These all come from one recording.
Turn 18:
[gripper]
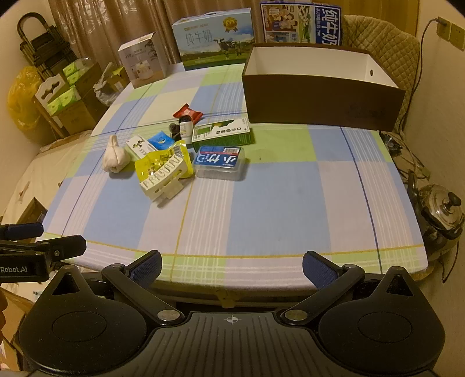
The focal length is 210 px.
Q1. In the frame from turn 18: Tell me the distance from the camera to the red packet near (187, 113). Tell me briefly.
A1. 0.492 m, roughly.

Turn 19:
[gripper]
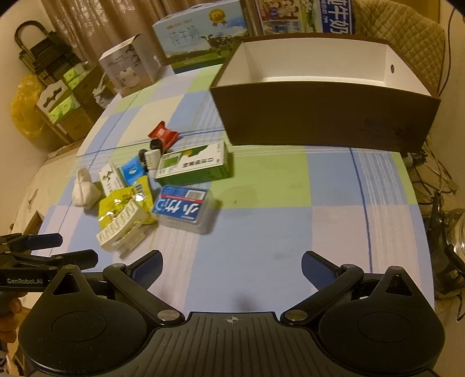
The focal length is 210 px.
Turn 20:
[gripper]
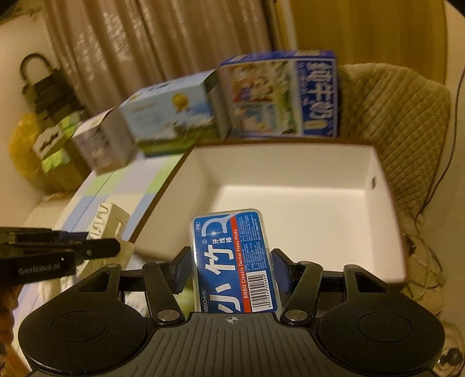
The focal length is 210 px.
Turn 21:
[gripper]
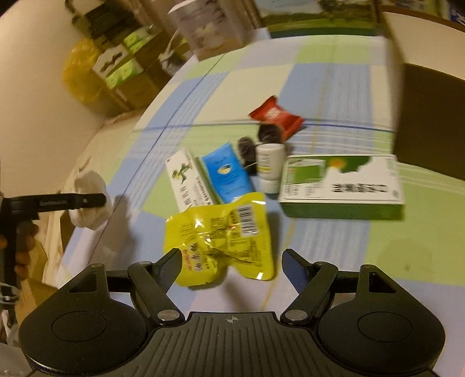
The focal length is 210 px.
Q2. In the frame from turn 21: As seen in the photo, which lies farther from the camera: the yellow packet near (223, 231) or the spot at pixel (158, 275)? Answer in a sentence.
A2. That would be the yellow packet near (223, 231).

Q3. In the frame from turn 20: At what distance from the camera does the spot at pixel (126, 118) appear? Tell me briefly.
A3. 0.556 m from the camera.

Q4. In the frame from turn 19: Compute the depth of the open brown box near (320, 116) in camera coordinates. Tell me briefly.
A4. Estimated at 0.272 m.

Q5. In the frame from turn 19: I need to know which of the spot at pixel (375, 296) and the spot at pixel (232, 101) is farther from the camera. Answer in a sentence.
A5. The farther one is the spot at pixel (232, 101).

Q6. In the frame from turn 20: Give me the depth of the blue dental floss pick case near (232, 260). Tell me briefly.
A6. Somewhere near 0.125 m.

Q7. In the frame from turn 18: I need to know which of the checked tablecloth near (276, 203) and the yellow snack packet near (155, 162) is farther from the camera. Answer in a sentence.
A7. It's the yellow snack packet.

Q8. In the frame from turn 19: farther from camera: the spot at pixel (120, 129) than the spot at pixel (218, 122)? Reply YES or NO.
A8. YES

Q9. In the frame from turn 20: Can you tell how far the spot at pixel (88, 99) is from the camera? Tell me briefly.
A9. Approximately 1.496 m.

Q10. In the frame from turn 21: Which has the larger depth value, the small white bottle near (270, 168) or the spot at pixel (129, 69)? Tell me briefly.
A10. Farther: the spot at pixel (129, 69)

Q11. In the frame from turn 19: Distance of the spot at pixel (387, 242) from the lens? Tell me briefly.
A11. Roughly 0.216 m from the viewpoint.

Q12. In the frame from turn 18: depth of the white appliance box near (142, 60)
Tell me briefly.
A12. About 0.614 m from the camera.

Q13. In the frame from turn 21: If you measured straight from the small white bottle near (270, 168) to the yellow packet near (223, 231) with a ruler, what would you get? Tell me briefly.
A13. Best guess: 0.076 m.

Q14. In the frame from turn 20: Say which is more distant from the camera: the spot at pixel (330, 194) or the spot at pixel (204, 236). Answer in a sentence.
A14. It would be the spot at pixel (330, 194).

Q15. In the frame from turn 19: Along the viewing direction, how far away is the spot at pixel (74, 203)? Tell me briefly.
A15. About 0.346 m from the camera.

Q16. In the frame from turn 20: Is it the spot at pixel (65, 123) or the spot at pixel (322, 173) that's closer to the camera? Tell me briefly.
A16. The spot at pixel (322, 173).

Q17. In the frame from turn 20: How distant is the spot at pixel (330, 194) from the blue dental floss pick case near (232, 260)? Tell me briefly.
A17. Best guess: 0.335 m.

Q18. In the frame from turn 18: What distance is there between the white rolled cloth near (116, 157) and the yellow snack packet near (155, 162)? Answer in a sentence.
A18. That's roughly 0.092 m.

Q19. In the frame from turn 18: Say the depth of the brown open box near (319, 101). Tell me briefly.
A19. Depth: 0.375 m.

